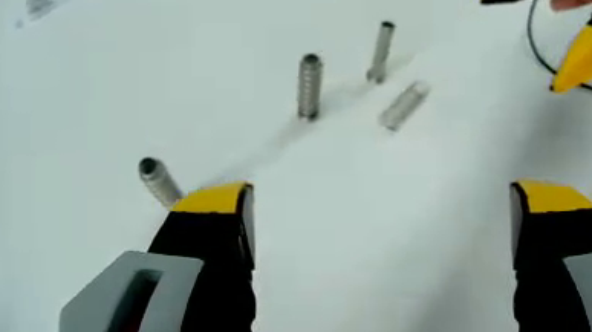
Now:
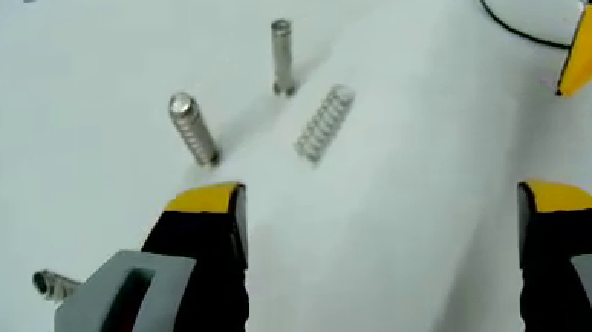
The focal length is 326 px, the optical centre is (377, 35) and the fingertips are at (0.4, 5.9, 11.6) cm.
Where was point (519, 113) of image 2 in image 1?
[557, 134]
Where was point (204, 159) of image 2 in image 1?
[305, 112]
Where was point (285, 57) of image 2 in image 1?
[384, 50]
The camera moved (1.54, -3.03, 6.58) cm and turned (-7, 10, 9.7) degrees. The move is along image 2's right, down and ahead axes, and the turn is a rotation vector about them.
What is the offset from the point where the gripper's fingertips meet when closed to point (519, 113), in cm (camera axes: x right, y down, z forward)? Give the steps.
Same point in image 1: (557, 134)
Lens distortion: significant, but it mostly cancels in the depth
With the camera's turn undone = (557, 134) rotated by (7, -10, -9.7) degrees = (495, 62)
Disparity in y = 62 − 113 = -51 px
Pixels from centre = 62 − 35 = 27 px
Depth = (focal length × move down − pixels from centre × move ahead) ÷ disparity = (326 × (-3.03) − 27 × 6.58) ÷ (-51) = (-987.78 − 177.66) ÷ (-51) = -1165.44 ÷ (-51) = 22.9 cm
Right of the camera ≈ 11.0 cm
Down from the camera ≈ 6.1 cm
Offset = (right, down, depth) − fingertips = (11.0, 6.1, 22.9) − (0.4, 5.9, 11.6) = (10.6, 0.2, 11.3) cm
Between the fingers? no
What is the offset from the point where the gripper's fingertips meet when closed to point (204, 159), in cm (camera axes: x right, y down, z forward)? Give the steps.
Same point in image 1: (305, 112)
Lens distortion: too large to triangulate
Estimated depth ≈ 15.4 cm
Right of the camera ≈ -9.7 cm
Down from the camera ≈ 7.0 cm
Offset = (right, down, depth) − fingertips = (-9.7, 7.0, 15.4) − (0.4, 5.9, 11.6) = (-10.1, 1.1, 3.8) cm
Between the fingers? no
